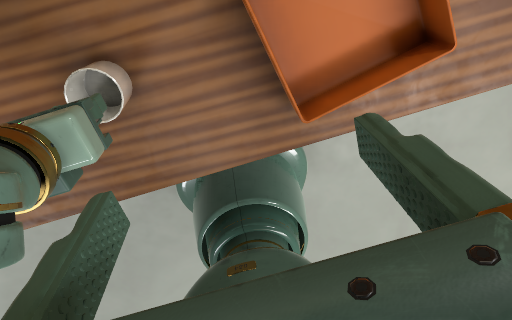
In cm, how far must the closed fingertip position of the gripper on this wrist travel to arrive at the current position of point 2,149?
18.2

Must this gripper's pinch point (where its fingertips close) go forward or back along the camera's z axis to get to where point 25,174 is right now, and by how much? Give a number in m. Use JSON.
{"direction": "forward", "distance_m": 0.079}

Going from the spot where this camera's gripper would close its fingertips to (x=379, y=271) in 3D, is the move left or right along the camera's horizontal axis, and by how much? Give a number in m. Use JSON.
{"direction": "right", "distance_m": 0.030}

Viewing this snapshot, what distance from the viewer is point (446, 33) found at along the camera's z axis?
435 millimetres

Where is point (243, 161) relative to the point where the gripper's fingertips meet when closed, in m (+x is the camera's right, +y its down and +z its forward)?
(-0.012, -0.003, 0.402)

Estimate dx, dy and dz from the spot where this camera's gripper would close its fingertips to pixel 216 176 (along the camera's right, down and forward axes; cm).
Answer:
(-10.7, 4.3, 83.2)

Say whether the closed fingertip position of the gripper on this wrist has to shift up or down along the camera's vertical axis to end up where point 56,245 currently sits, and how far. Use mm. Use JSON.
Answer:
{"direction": "down", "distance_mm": 25}

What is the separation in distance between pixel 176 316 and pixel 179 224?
1.525m

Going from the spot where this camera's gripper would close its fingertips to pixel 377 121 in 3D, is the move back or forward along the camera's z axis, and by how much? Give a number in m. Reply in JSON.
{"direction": "back", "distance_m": 0.018}

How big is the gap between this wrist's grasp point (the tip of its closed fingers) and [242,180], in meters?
0.778

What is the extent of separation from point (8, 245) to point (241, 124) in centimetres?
36.5

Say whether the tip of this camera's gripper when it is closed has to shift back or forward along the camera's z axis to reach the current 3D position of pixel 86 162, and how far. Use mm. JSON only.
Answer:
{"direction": "forward", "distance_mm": 131}

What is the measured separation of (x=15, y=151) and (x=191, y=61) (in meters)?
0.281

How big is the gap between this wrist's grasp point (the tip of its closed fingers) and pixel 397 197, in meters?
0.068

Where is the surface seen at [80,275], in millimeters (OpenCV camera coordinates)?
(-59, 39, 113)

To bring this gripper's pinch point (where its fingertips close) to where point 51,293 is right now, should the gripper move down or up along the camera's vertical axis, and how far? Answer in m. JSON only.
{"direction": "down", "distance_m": 0.034}

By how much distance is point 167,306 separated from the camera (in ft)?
0.214

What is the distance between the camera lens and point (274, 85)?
0.501 meters

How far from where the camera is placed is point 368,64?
495 millimetres

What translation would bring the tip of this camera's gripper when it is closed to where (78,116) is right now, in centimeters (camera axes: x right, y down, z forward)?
(-13.6, -4.1, 12.2)
